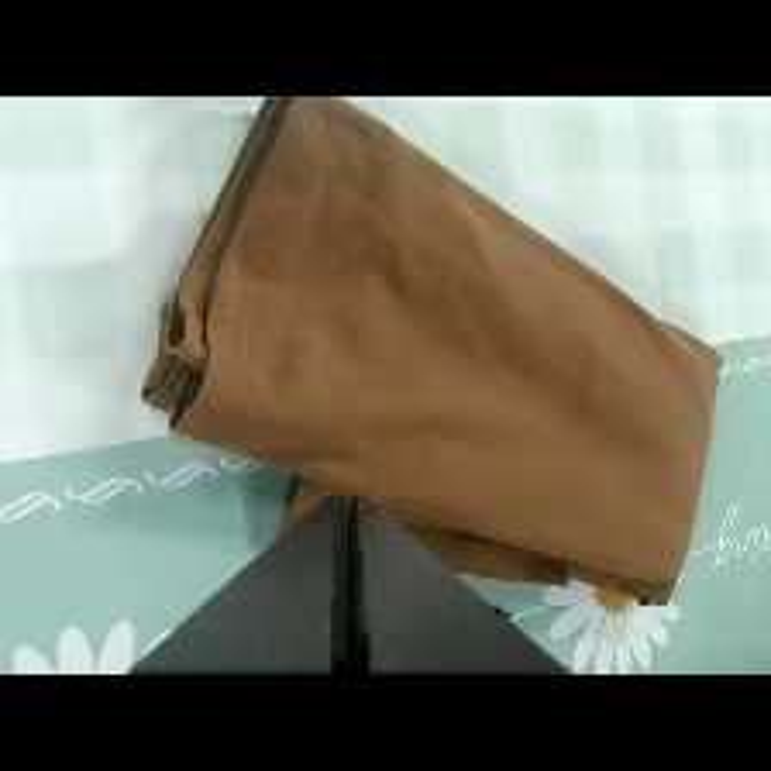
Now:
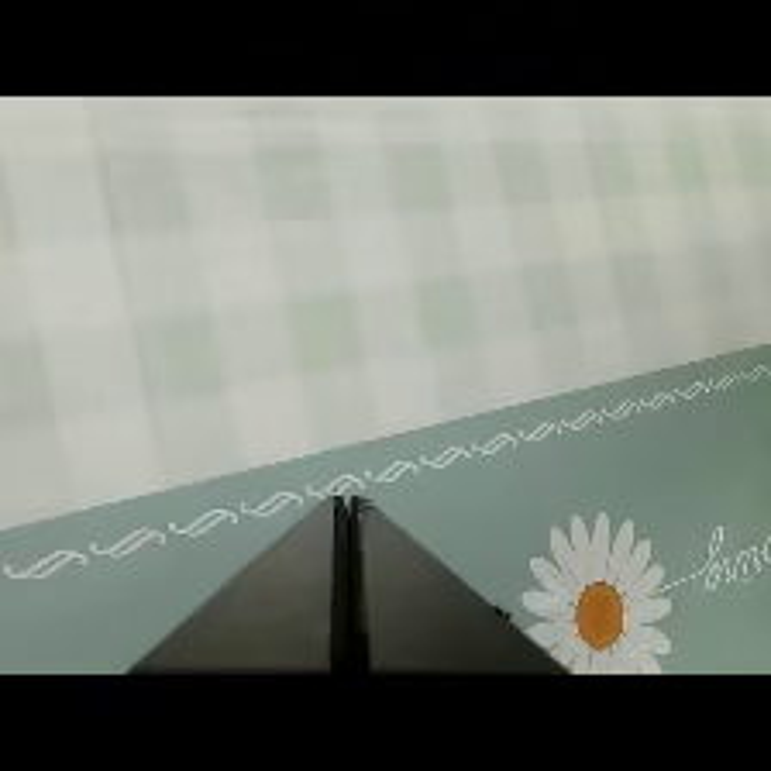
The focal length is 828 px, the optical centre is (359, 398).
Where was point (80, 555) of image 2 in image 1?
[134, 487]
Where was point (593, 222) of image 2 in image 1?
[638, 196]
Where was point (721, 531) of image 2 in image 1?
[734, 510]
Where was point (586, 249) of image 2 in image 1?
[629, 223]
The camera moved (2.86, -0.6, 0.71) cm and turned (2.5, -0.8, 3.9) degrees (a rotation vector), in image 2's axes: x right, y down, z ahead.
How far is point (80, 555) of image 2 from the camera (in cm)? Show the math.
Same point in image 1: (134, 487)
Lens distortion: small
Without the rotation = (134, 487) rotated by (-2.5, 0.8, -3.9) degrees = (153, 538)
Parallax in x = 153 − 80 = 73 px
Pixels from centre = 153 − 359 = -206 px
Depth = (focal length × move right − pixels from centre × move ahead) ÷ parallax = (828 × 2.86 − (-206) × 0.71) ÷ 73 = (2368.08 − (-146.26)) ÷ 73 = 2514.34 ÷ 73 = 34.4 cm
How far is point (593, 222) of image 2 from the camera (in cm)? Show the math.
Same point in image 1: (638, 196)
Lens distortion: small
Without the rotation = (638, 196) rotated by (-2.5, 0.8, -3.9) degrees = (635, 214)
Parallax in x = 635 − 593 = 42 px
Pixels from centre = 635 − 359 = 276 px
Depth = (focal length × move right − pixels from centre × move ahead) ÷ parallax = (828 × 2.86 − 276 × 0.71) ÷ 42 = (2368.08 − 195.96) ÷ 42 = 2172.12 ÷ 42 = 51.7 cm
